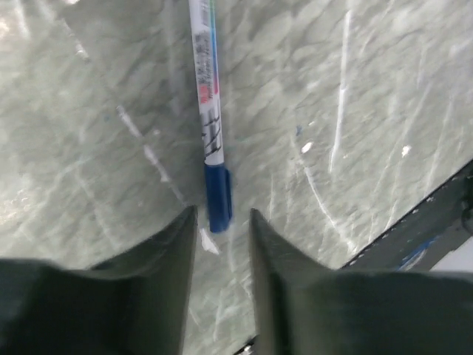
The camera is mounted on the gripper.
Compared with the fingertips, the blue cap sits off to the side by 3 mm to the left.
The approach depth from the fingertips to the blue cap is about 8 mm.
